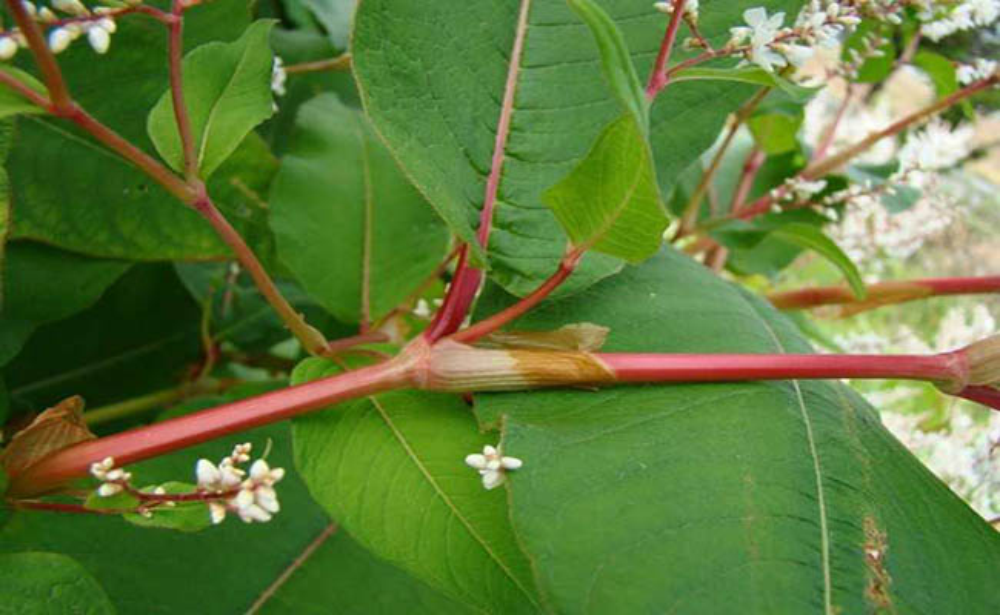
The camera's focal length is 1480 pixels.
[request] Report the depth value at the red stem at pixel <206, 425>. Give it in millimetres. Reply in plain English.
[reply] 154 millimetres or so.
[request] Can you tell if the white flower cluster at pixel <248, 488> is more than 90 millimetres away from the camera? Write 1 for yes and 0 for no.
[reply] 1
[request] How far are the white flower cluster at pixel <248, 488> and the small white flower at pixel <493, 466> from each other? Give it in millimetres. Reply in plain English.
[reply] 25 millimetres
